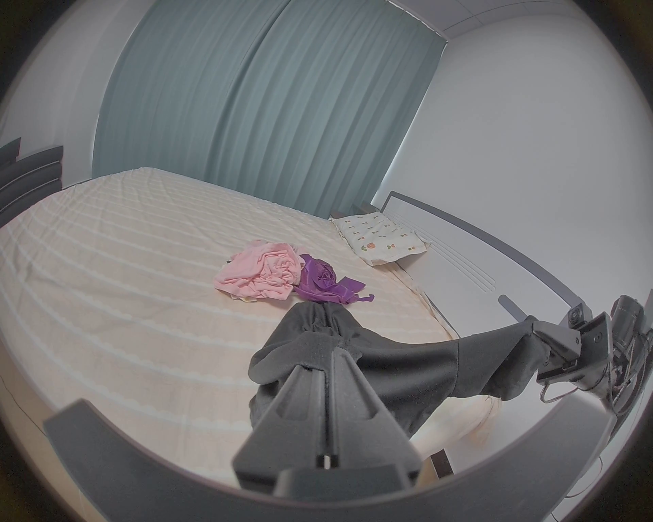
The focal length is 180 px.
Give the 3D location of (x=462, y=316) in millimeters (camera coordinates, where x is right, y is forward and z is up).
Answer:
(601, 638, -247)

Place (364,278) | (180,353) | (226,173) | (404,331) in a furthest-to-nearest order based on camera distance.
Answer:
(226,173)
(364,278)
(404,331)
(180,353)

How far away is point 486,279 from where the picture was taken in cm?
58.0

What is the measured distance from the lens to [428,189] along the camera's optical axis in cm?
105.3

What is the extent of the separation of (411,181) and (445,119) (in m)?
0.591

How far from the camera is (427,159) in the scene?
110.1cm

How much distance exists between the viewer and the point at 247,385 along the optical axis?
0.253 meters

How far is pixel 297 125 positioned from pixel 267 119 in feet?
0.878

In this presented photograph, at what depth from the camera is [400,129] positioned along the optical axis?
139.4 centimetres

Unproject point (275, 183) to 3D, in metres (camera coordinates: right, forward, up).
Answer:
(-0.462, 1.519, 0.712)

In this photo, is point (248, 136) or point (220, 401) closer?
point (220, 401)

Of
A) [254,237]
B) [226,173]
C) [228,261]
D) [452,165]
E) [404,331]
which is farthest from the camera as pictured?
[226,173]

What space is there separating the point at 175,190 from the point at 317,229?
898 mm

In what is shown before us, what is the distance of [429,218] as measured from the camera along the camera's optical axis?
3.176ft

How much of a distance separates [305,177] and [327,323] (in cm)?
145.1

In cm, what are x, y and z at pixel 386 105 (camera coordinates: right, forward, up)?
(57.7, 127.1, 145.7)

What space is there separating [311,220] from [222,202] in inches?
23.81

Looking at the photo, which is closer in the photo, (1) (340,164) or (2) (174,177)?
(2) (174,177)

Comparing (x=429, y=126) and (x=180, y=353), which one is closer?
(x=180, y=353)

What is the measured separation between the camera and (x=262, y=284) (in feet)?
1.403

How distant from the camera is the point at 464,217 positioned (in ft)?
2.490

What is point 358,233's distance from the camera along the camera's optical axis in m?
1.138

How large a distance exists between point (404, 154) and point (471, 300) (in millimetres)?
1391
